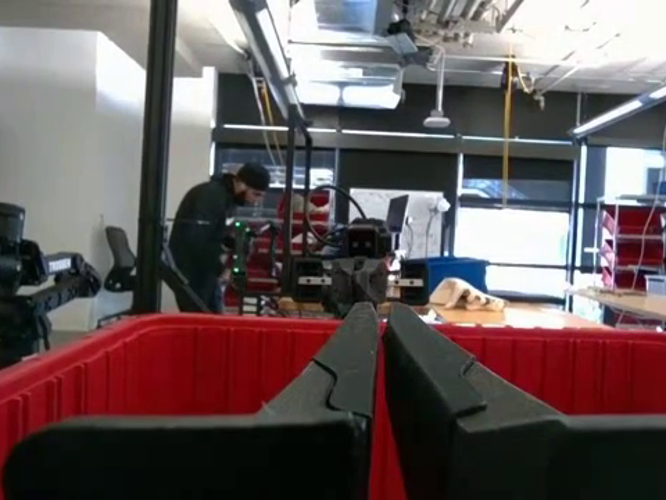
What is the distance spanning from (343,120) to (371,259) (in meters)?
5.066

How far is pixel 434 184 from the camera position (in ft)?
17.442

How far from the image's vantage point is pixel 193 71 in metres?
5.155

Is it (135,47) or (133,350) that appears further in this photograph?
(135,47)

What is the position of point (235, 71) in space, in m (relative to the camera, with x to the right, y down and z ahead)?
(-1.169, -2.132, 5.432)

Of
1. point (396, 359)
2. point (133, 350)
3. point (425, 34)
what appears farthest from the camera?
point (425, 34)

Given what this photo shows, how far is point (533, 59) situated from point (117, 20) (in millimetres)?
4019

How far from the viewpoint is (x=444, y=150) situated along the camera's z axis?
527.3 centimetres

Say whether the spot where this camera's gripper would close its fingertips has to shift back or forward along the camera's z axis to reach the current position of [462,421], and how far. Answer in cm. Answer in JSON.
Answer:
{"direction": "back", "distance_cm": 5.2}

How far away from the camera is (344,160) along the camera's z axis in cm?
541.4

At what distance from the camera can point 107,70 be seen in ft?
15.129

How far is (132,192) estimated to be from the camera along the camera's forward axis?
16.961 feet

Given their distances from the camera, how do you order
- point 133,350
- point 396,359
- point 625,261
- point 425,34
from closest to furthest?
1. point 396,359
2. point 133,350
3. point 425,34
4. point 625,261

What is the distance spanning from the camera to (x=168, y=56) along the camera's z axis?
0.775 m

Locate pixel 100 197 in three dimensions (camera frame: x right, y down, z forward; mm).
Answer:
(-2348, -525, 4609)

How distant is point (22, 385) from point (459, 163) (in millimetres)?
5400

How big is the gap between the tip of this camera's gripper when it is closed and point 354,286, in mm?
467

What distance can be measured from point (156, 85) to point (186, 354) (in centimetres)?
56.9

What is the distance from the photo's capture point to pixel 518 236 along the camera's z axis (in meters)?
5.236

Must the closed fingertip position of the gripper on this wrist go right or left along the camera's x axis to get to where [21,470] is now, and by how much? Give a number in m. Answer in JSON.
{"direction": "left", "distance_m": 0.038}

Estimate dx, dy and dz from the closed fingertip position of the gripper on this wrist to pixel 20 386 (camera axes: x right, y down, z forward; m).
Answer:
(-0.179, 0.054, 0.133)

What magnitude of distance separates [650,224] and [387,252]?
514.2 centimetres

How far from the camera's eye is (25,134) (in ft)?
14.727

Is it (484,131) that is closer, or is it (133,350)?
(133,350)

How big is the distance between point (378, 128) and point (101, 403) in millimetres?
5347

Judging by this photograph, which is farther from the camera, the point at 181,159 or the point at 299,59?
the point at 181,159

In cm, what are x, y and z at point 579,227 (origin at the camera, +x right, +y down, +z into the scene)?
(286.0, -26.5, 516.7)
